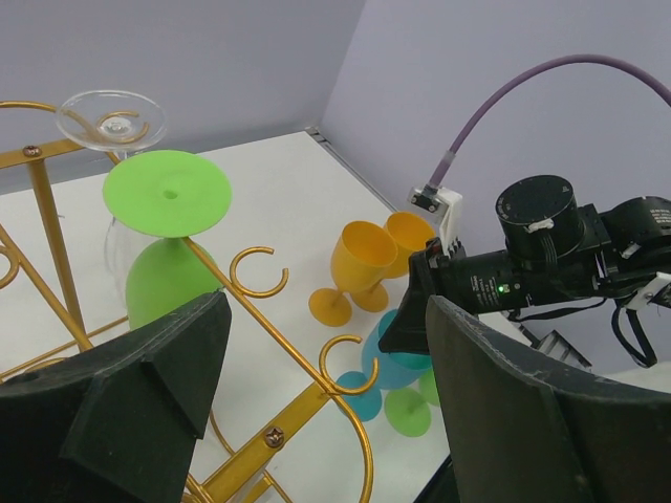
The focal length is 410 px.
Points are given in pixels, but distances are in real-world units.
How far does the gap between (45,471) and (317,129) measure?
1067mm

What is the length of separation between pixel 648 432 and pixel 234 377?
55.1cm

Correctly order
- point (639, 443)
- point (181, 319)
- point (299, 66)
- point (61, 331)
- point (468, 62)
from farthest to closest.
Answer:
point (299, 66), point (468, 62), point (61, 331), point (181, 319), point (639, 443)

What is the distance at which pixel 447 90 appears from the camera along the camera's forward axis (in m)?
0.812

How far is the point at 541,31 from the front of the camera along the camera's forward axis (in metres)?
0.672

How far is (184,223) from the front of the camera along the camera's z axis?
0.814 ft

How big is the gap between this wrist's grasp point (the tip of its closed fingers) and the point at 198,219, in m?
0.138

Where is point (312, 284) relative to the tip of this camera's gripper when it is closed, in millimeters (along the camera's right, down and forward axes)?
(-42, 33, 548)

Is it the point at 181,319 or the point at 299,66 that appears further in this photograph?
the point at 299,66

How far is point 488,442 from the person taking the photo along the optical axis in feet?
0.282

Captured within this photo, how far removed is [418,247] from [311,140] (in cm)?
47.5

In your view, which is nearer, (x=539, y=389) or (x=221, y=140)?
(x=539, y=389)

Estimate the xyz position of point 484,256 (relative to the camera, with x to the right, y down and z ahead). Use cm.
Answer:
(13.2, 0.1, 37.4)

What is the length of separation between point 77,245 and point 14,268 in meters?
0.451

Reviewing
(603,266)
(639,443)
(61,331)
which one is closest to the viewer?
(639,443)

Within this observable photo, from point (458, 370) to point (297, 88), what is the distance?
913 mm

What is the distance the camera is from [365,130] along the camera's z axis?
0.980m

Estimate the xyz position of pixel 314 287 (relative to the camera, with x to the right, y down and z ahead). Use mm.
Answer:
(-44, 54, 693)

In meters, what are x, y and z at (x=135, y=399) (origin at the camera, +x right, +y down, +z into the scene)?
(-0.041, 0.029, 0.082)

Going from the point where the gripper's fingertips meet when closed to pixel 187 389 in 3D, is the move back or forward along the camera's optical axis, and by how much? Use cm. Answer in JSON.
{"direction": "back", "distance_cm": 4.0}

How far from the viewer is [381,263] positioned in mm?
591

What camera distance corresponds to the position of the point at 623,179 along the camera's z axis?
2.172 feet

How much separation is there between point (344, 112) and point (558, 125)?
1.618 feet

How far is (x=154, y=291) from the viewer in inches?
11.96

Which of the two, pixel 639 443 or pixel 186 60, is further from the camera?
pixel 186 60

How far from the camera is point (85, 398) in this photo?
0.219 feet

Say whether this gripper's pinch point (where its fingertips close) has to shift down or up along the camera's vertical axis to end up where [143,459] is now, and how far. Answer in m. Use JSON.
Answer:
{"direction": "down", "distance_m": 0.027}
